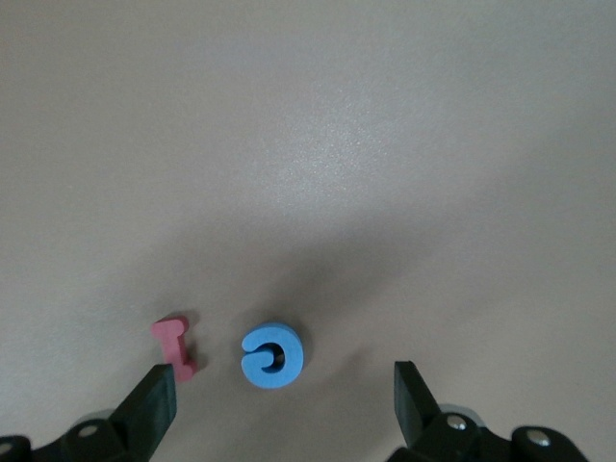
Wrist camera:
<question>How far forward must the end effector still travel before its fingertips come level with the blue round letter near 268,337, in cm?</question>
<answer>2.2 centimeters</answer>
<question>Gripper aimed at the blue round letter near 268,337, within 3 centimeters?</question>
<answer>yes</answer>
